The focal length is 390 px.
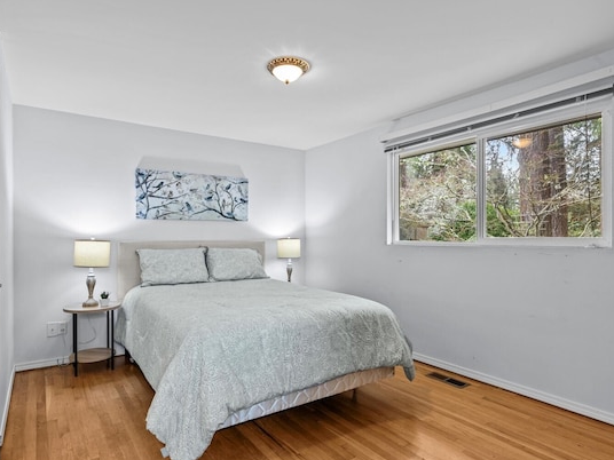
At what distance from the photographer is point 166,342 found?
2.25m

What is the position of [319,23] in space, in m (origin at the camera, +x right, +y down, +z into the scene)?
(0.06, -1.15, 2.18)

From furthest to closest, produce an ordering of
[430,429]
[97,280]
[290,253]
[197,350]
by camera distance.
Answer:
[290,253] → [97,280] → [430,429] → [197,350]

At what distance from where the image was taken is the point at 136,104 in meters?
3.38

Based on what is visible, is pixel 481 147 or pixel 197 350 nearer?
pixel 197 350

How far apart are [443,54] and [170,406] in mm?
2633

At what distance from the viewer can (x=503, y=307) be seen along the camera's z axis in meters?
3.07

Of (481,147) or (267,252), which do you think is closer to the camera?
(481,147)

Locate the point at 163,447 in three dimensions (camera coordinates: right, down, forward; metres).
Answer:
(-0.76, 1.15, 1.98)

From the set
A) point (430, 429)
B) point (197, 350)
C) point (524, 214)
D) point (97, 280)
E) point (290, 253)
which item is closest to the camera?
point (197, 350)

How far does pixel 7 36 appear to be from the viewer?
2.23 metres

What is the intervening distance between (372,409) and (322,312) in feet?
2.71

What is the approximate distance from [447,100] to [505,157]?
27.4 inches

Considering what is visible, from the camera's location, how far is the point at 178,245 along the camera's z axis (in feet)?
13.4

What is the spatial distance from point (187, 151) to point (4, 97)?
1.92 m

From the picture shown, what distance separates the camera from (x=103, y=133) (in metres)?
3.77

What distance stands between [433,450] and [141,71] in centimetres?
305

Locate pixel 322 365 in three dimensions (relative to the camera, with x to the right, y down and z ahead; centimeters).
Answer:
(9, 81, 229)

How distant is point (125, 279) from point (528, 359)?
3.54m

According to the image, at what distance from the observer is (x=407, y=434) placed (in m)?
2.31

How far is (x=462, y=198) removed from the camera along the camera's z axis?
3.49m

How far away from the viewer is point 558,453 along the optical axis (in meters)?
2.15

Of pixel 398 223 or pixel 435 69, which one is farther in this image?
pixel 398 223
